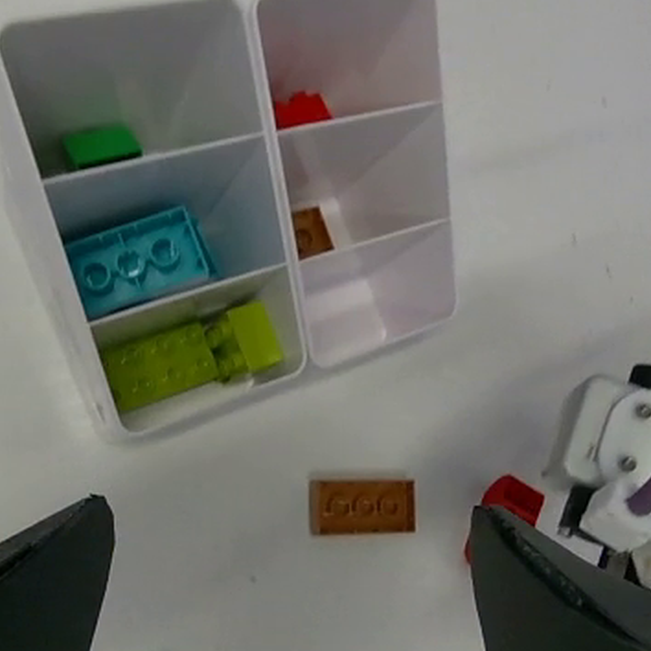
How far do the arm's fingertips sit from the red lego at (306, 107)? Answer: around 27.7 cm
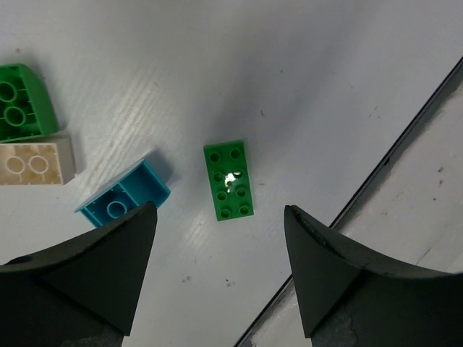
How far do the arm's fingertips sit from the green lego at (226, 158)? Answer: around 8.0 cm
